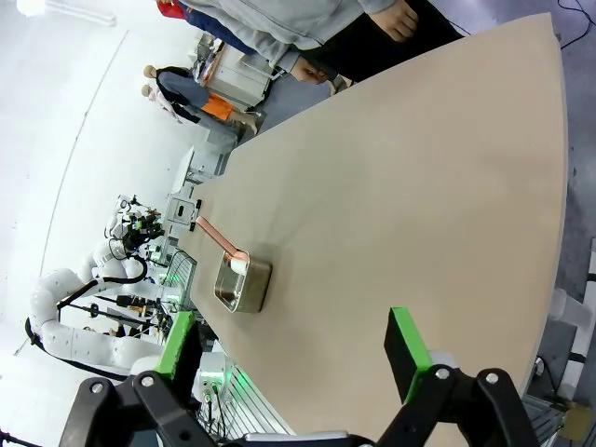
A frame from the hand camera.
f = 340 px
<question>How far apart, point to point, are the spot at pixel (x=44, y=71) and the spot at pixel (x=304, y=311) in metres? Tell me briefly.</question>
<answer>I'd say 5.78 m.</answer>
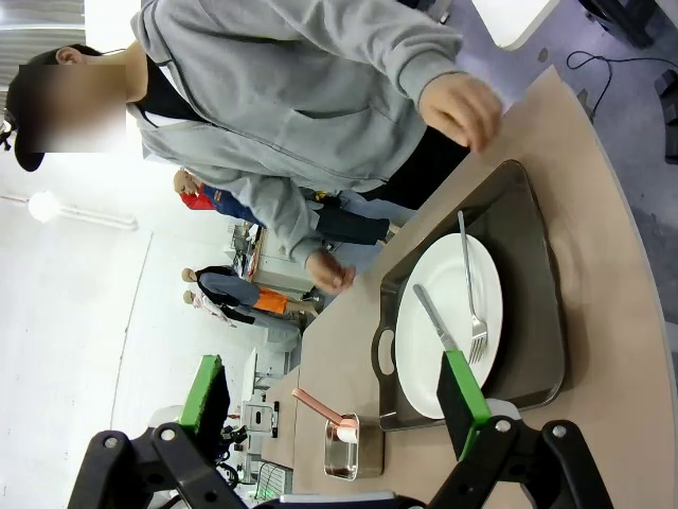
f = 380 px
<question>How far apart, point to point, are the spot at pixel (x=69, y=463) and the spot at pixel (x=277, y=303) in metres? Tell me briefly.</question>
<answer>I'd say 3.62 m.</answer>
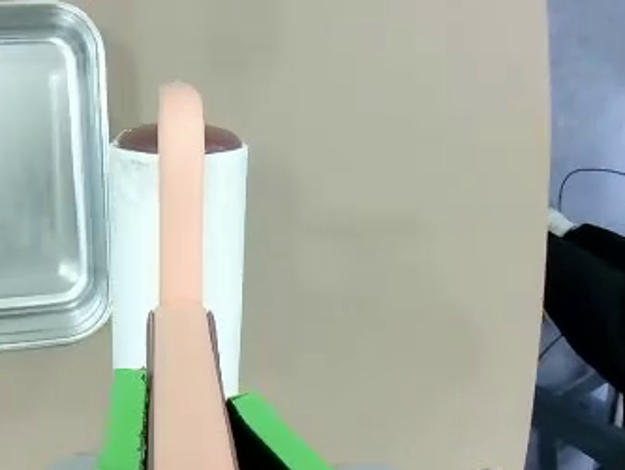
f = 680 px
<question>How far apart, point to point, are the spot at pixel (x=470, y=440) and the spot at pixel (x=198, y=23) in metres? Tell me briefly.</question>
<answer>I'd say 0.39 m.</answer>
